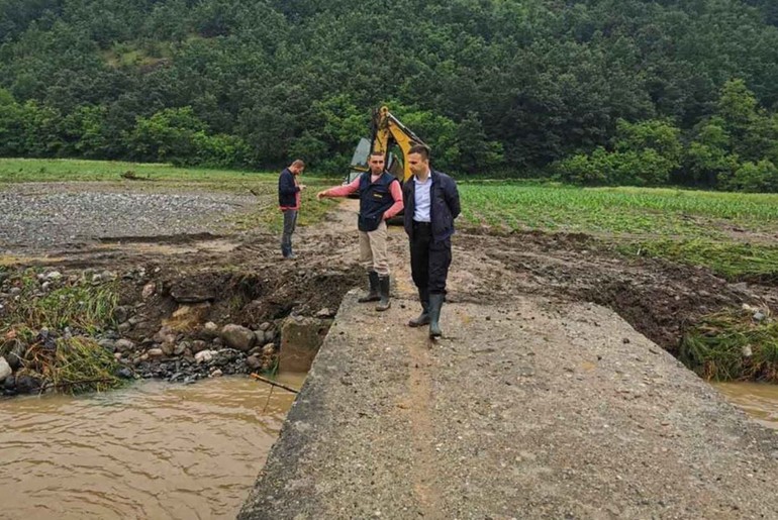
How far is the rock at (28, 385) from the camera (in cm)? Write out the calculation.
Opposite edges: (15, 384), (41, 384)
True span ≈ 26.8 cm
Span in pixels = 41 - 15 = 26 px
Focal length ≈ 620 px
Depth = focal length × true span / span in pixels = 620 × 26.8 / 26 = 639.1 cm
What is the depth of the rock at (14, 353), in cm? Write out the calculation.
Opposite edges: (18, 339), (13, 370)
True span ≈ 35.2 cm
Span in pixels = √((18 - 13)² + (370 - 339)²) = 31 px
Depth = focal length × true span / span in pixels = 620 × 35.2 / 31 = 704.0 cm
